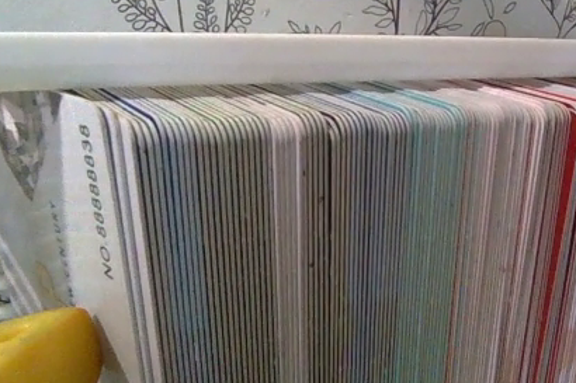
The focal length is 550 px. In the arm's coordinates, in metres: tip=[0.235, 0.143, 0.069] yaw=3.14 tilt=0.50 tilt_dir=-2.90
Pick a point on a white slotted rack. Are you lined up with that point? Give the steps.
White slotted rack: at (330, 55)
Where the gripper would land: (361, 321)
Offset right in the picture ≈ 0.006 m (measured in the arm's xy plane; from this camera angle, the point appears left of the landing spot)
Offset up in the picture ≈ 0.043 m
Picture right, in the arm's axes = (cos(yaw), sin(yaw)) = (cos(3.14), sin(3.14)) = (-1.000, 0.002)
Picture up, in the arm's axes = (-sin(yaw), cos(yaw)) = (-0.002, -1.000)
Move = offset right × picture right + offset up × picture up = 0.006 × (-1.000, 0.002) + 0.043 × (-0.002, -1.000) = (-0.006, -0.043) m
Goal = tip + move = (0.235, 0.143) + (-0.006, -0.043) = (0.229, 0.100) m
Length of the move = √((-0.006)² + (-0.043)²) = 0.043 m
Lined up (within 0.02 m)? 0.043 ≥ 0.02, so no
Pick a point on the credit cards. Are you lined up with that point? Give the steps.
Credit cards: at (401, 264)
Where the gripper would land: (361, 321)
Offset right in the picture ≈ 0.008 m
Offset up in the picture ≈ 0.010 m
Picture right, in the arm's axes = (cos(yaw), sin(yaw)) = (cos(3.14), sin(3.14)) = (-1.000, 0.002)
Picture up, in the arm's axes = (-sin(yaw), cos(yaw)) = (-0.002, -1.000)
Move = offset right × picture right + offset up × picture up = 0.008 × (-1.000, 0.002) + 0.010 × (-0.002, -1.000) = (-0.008, -0.010) m
Goal = tip + move = (0.235, 0.143) + (-0.008, -0.010) = (0.227, 0.133) m
Length of the move = √((-0.008)² + (-0.010)²) = 0.013 m
Lined up (within 0.02 m)? 0.013 < 0.02, so yes
